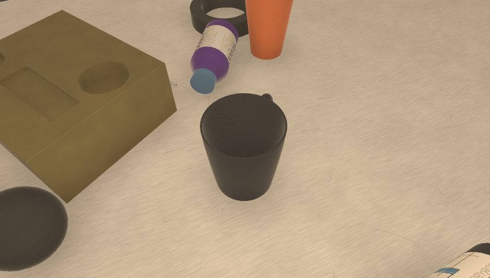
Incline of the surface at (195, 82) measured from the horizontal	90 deg
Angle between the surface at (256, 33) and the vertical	6 deg
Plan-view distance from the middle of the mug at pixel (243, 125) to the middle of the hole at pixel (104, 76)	157 millimetres
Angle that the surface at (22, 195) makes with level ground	35 deg
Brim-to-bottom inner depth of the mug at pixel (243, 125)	80 millimetres
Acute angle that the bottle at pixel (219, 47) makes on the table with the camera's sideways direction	80 deg
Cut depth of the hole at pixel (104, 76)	17 millimetres
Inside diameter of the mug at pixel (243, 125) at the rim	70 millimetres
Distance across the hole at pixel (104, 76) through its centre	50 millimetres
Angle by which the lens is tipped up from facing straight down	38 deg
